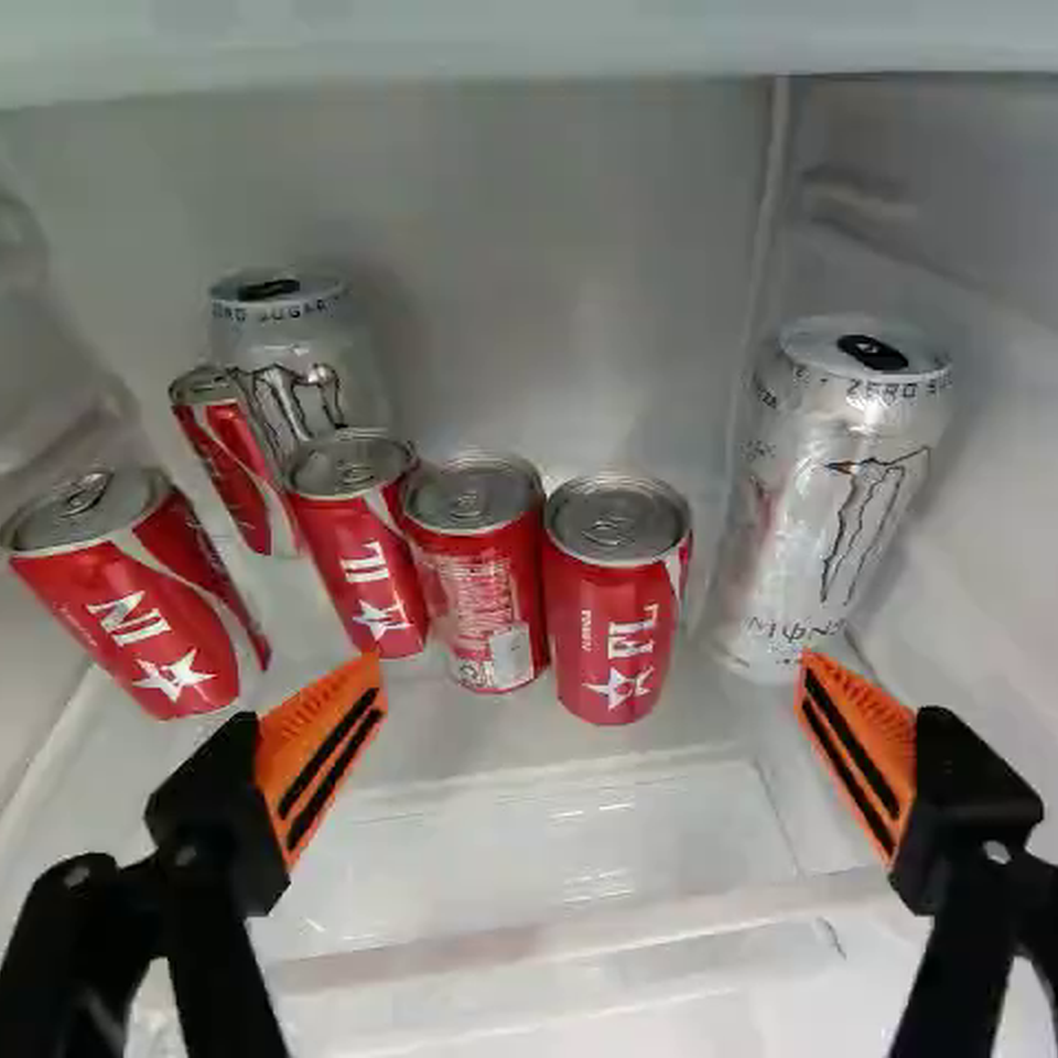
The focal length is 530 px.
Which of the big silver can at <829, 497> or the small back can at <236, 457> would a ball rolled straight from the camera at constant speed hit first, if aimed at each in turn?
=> The big silver can.
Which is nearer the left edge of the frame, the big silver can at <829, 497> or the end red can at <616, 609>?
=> The end red can.
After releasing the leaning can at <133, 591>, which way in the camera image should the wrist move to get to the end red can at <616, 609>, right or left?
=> Right.
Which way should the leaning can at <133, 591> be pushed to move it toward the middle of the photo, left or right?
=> Right.
